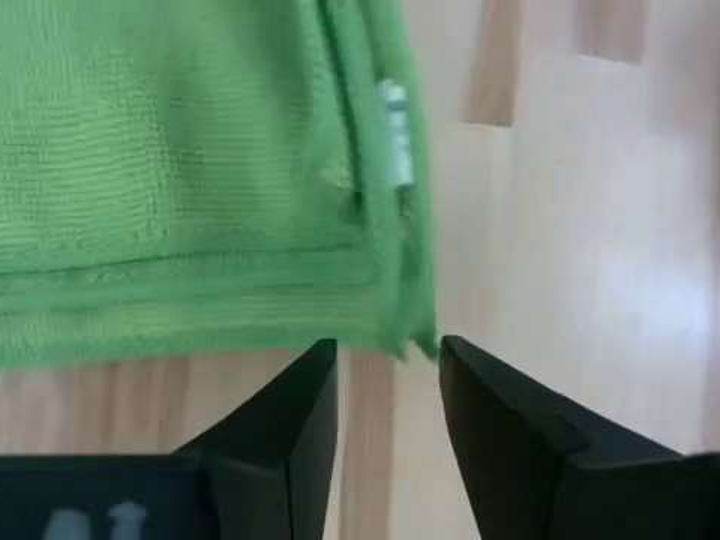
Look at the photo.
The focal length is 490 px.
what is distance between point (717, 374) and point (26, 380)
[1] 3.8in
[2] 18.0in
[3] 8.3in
3
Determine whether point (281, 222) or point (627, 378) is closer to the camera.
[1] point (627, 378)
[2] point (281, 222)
2
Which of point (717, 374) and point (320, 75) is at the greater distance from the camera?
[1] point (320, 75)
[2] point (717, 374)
2
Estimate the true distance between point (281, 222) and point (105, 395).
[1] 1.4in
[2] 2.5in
2
